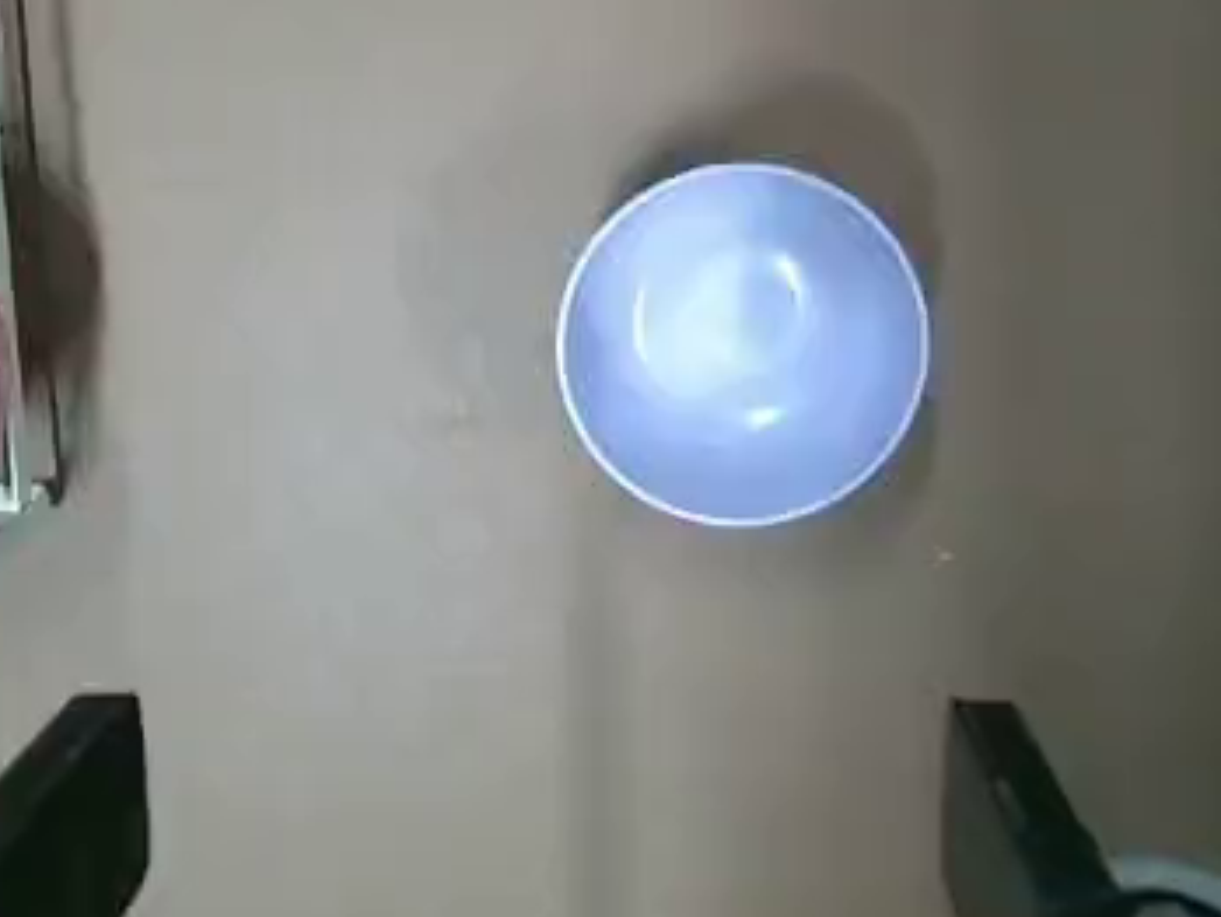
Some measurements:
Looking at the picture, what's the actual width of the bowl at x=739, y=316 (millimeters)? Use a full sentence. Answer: The real-world width of the bowl at x=739, y=316 is close to 137 millimeters.
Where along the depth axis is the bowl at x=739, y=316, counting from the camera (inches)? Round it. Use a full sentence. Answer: The camera sees the bowl at x=739, y=316 at a depth of 21 inches.
